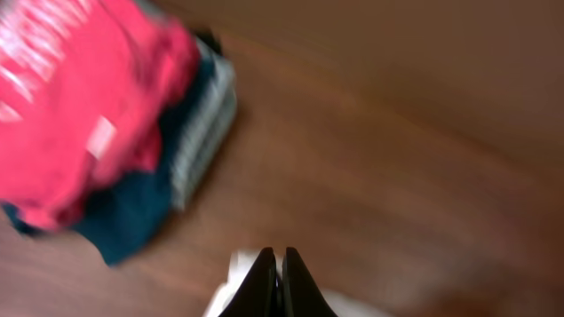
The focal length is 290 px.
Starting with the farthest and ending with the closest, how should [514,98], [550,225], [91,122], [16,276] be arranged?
1. [550,225]
2. [514,98]
3. [16,276]
4. [91,122]

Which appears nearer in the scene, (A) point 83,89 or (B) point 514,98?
(A) point 83,89

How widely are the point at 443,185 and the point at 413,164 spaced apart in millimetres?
62

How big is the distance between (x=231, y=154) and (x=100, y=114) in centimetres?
18.6

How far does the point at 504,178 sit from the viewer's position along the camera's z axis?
51.6 centimetres

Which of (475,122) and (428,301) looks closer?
(428,301)

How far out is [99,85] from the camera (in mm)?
271

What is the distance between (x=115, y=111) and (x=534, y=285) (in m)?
0.646

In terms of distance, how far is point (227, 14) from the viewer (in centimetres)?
44.8

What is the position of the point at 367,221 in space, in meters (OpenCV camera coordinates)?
(0.129, 0.095, 0.434)

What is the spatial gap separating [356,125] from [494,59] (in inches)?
7.92

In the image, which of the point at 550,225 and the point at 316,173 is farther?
the point at 550,225

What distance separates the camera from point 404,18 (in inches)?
13.74

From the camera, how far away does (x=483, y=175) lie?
509 mm

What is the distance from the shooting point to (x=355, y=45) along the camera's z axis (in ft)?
1.365

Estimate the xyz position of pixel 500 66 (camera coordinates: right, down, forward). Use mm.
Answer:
(277, -117, 361)

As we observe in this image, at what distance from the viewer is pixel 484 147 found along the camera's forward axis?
523 millimetres

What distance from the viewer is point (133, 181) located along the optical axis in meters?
0.304

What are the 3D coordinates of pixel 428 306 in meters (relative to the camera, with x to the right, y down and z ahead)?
(0.212, 0.215, 0.413)

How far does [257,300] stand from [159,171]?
28.5cm

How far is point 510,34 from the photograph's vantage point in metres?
0.321

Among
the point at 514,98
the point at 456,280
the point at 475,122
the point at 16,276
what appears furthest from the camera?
the point at 475,122

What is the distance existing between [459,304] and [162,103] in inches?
19.27
